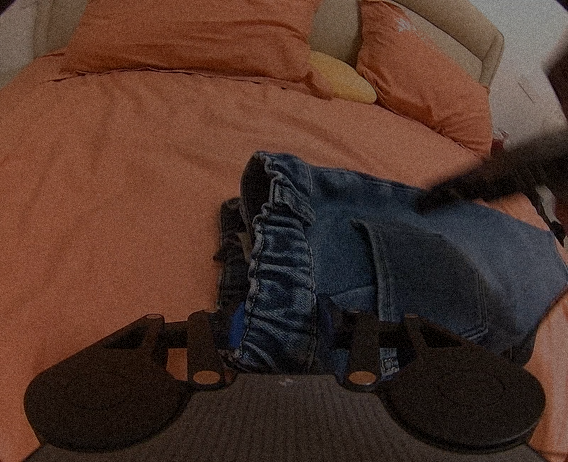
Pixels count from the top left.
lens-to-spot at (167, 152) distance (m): 0.270
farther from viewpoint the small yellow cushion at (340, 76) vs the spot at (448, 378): small yellow cushion at (340, 76)
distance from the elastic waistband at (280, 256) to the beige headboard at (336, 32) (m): 0.851
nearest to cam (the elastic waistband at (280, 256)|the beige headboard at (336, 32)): elastic waistband
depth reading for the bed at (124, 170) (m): 0.232
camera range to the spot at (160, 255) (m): 0.187
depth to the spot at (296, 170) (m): 0.184
